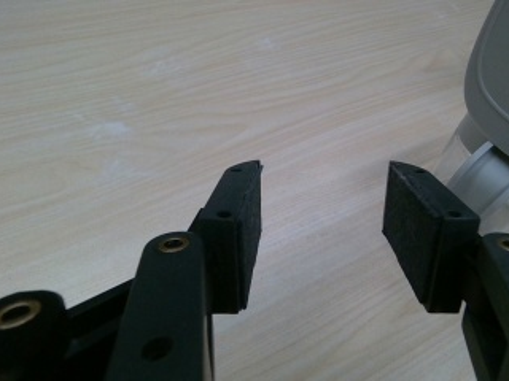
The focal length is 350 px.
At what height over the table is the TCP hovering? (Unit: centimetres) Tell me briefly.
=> The tips are 10.4cm up.
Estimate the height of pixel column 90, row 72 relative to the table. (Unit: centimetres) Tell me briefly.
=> It's 0.0cm up.
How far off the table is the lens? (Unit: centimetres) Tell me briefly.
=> The camera is at 18.5cm.
